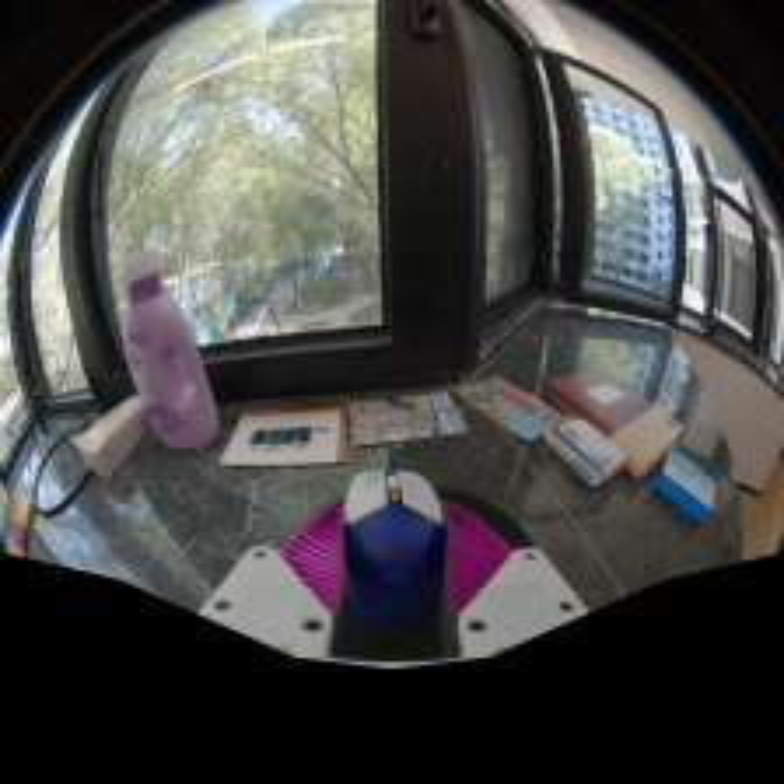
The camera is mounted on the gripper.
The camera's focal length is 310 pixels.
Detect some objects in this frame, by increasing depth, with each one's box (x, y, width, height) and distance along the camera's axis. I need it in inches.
- purple plastic bottle: [122, 252, 98, 196]; 11.8 in
- white box: [542, 420, 84, 66]; 12.5 in
- dark red box: [542, 371, 109, 67]; 14.5 in
- white picture card: [220, 406, 126, 60]; 15.1 in
- colorful paper card: [458, 374, 106, 67]; 16.1 in
- colorful paper card: [350, 392, 119, 52]; 16.4 in

